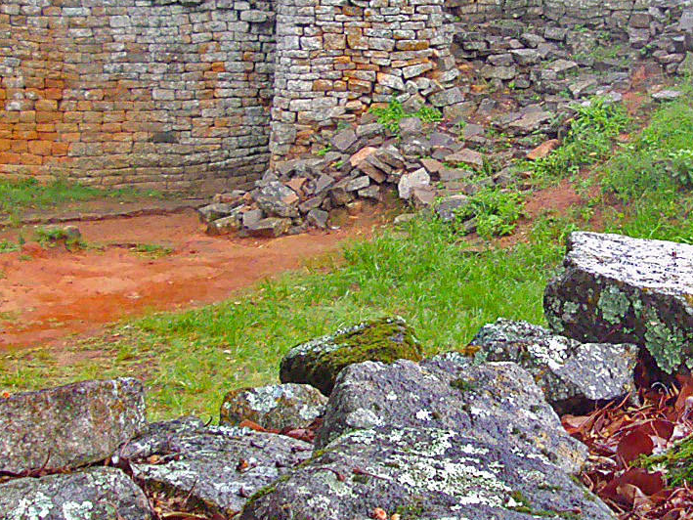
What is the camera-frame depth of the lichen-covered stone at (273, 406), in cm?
370.7
